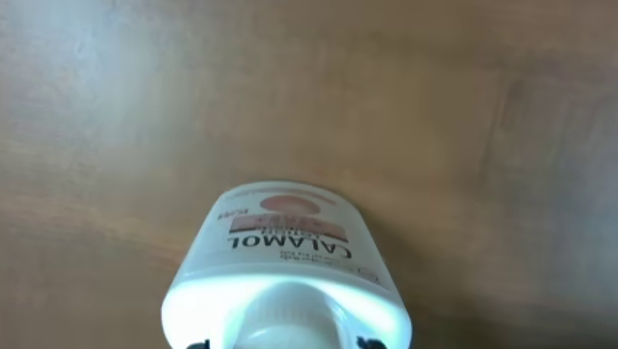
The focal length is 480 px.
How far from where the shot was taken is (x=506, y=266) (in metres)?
0.21

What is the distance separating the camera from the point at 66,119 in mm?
206

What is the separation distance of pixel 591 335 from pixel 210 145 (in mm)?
193

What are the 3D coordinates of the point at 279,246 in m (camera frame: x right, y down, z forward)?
(-0.008, 0.019, 0.128)

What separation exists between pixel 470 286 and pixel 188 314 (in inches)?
5.66

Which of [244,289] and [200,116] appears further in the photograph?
[200,116]

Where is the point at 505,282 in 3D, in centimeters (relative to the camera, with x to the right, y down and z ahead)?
(8.8, 4.9, 21.4)

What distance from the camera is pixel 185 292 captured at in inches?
4.53

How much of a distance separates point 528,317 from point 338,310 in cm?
14.2

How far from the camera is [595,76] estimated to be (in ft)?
0.67

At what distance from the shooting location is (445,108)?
0.21 metres

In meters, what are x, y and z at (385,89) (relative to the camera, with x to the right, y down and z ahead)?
(0.032, -0.036, 0.205)

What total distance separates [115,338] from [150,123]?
0.335ft

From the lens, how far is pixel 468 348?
21.7 cm

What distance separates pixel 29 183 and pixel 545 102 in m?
0.23

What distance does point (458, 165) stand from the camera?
20.9 centimetres

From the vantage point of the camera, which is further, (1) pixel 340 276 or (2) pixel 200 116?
(2) pixel 200 116

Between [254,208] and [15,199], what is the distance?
124 mm

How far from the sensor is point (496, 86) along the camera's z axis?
8.08 inches

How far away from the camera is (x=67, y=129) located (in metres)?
0.21

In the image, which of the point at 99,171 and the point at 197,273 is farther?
the point at 99,171
